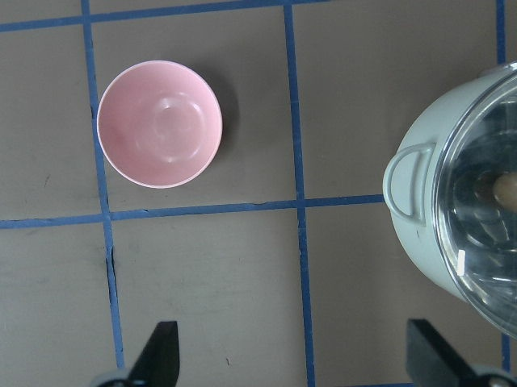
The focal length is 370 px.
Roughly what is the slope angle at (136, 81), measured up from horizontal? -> 59 deg
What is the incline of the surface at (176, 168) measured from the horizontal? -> 57 deg
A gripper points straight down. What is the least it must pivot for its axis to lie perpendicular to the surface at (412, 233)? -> 87 deg
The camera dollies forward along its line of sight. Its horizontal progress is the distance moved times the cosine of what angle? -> 85 deg
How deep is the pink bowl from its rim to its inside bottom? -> 4.7 cm
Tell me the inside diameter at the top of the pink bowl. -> 12.5 cm
